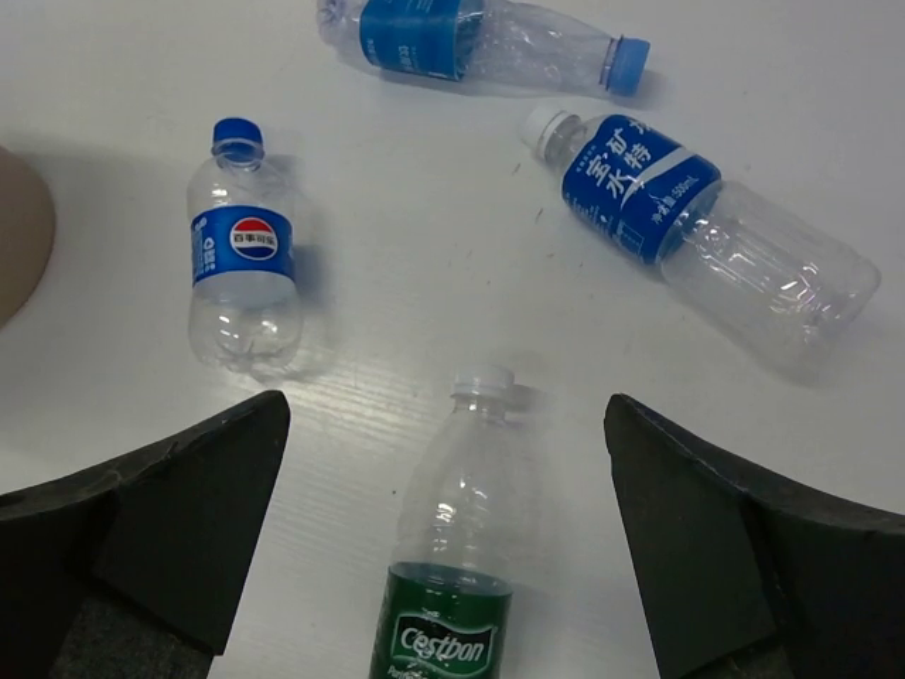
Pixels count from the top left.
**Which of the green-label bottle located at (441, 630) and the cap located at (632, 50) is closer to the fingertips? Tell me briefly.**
the green-label bottle

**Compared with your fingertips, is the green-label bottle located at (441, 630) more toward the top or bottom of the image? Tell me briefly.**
The green-label bottle located at (441, 630) is nearer the bottom of the image than the fingertips.

